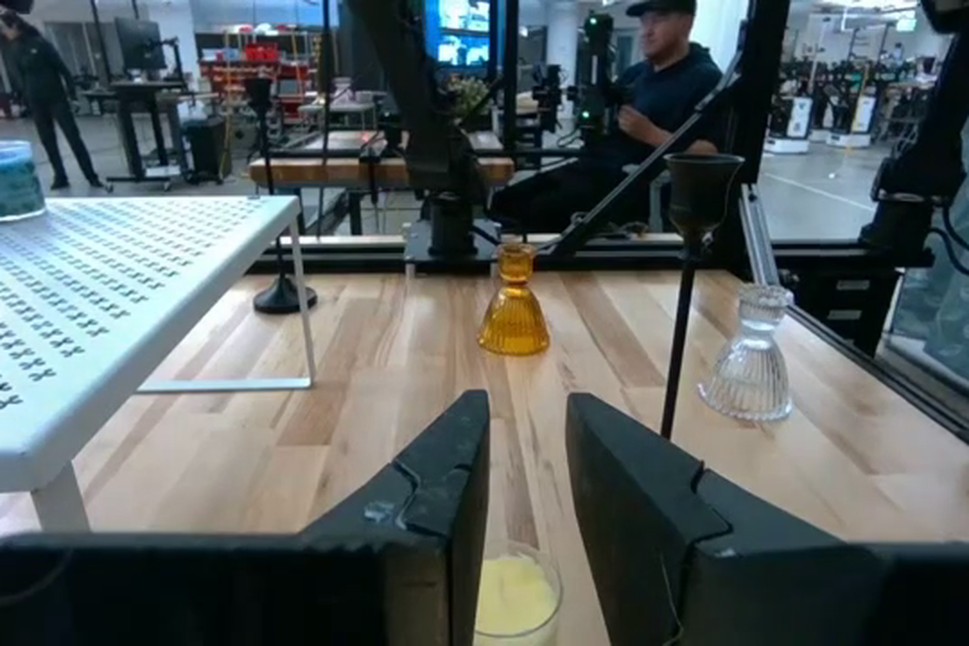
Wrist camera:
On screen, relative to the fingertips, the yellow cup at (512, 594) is lower.
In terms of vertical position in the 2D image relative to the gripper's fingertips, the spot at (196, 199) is further up.
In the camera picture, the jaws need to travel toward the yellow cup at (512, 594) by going down.
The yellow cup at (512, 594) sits 244 millimetres from the camera.
